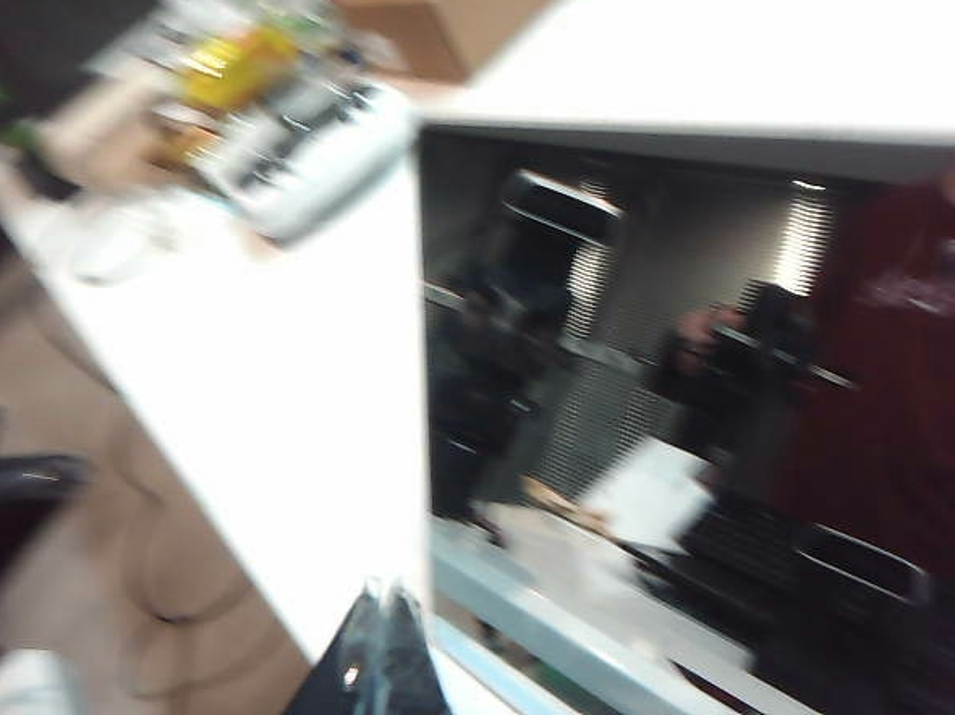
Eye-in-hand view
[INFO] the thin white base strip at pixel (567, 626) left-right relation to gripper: right
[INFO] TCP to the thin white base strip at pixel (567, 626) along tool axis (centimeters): 13
